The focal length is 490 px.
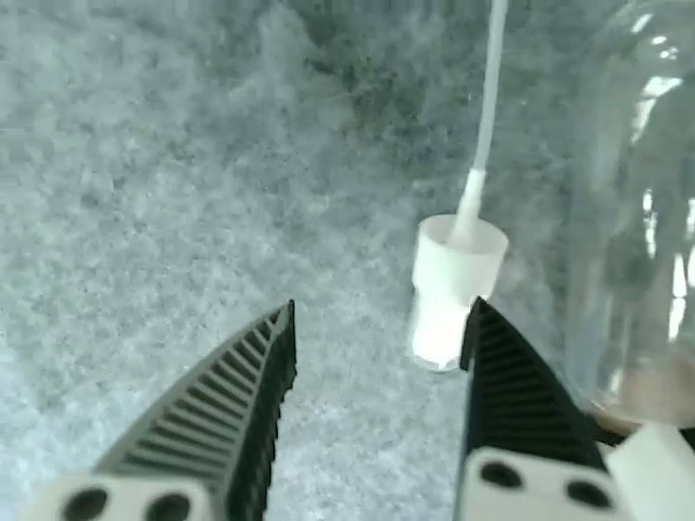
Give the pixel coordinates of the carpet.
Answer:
(129, 163)

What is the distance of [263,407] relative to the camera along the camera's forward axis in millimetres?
99

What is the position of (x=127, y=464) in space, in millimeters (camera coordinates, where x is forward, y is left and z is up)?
(81, 36, -33)

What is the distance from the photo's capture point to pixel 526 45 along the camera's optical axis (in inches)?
5.55

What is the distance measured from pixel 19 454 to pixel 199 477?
179 mm

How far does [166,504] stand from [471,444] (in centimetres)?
4.9

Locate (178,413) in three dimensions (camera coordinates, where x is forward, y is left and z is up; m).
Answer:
(0.091, 0.031, -0.028)

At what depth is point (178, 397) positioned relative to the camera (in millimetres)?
95

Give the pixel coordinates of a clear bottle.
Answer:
(640, 218)

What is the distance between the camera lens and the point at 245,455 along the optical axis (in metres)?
0.09

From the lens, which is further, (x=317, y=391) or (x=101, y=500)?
(x=317, y=391)

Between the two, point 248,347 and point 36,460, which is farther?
point 36,460

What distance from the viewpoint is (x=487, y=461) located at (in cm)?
7.7

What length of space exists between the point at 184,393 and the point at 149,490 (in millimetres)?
25

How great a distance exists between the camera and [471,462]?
0.253 ft

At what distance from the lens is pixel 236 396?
9.5 cm

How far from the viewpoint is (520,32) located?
139 mm

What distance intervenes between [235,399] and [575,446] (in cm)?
6.2

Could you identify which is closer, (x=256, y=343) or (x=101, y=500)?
(x=101, y=500)
